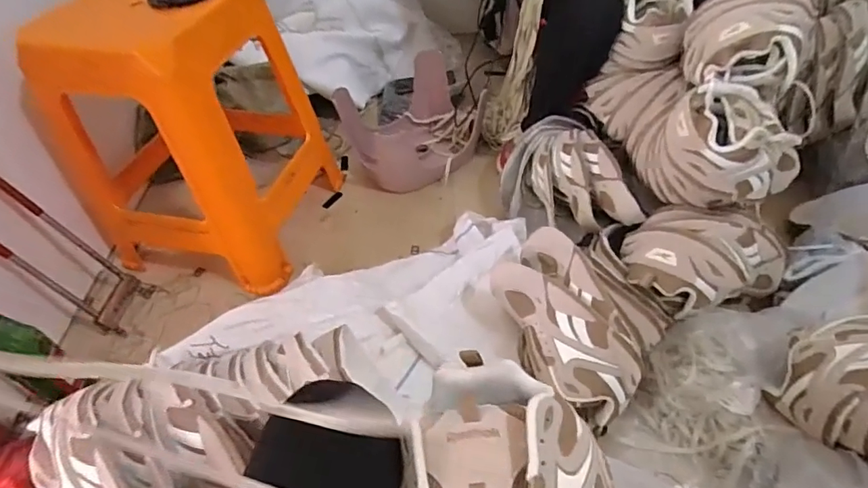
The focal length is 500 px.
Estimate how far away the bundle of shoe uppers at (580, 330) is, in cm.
73.7
